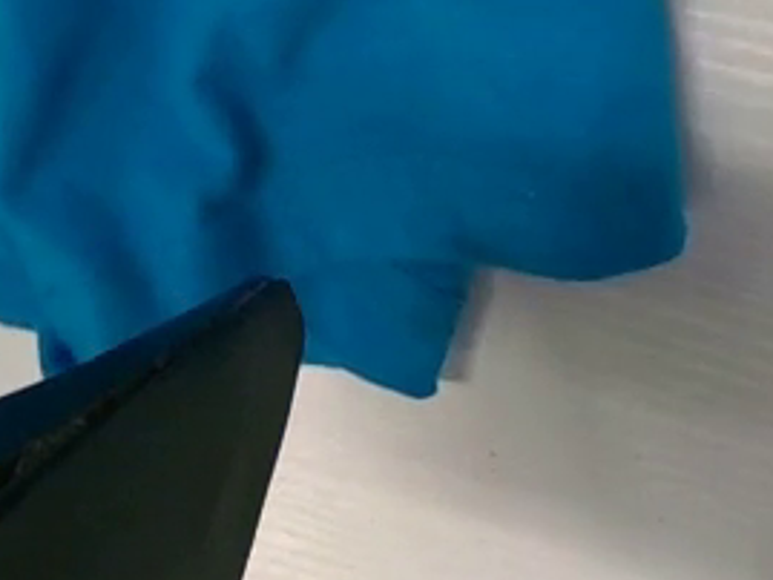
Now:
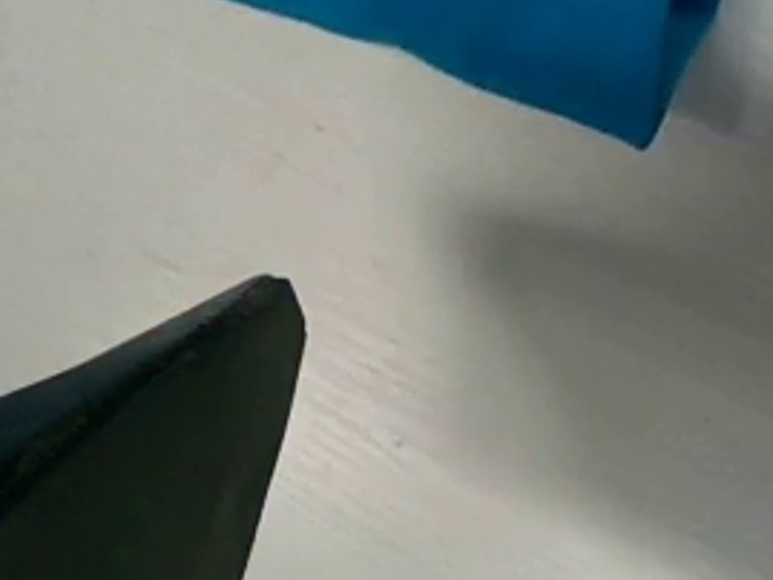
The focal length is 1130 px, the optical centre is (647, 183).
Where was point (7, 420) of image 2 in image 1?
on the gripper
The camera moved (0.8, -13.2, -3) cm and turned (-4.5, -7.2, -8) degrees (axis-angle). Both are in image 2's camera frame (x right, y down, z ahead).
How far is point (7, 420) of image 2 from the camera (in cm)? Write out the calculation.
Match in image 1: it moves with the camera, so can't triangulate
Depth ≈ 9.4 cm
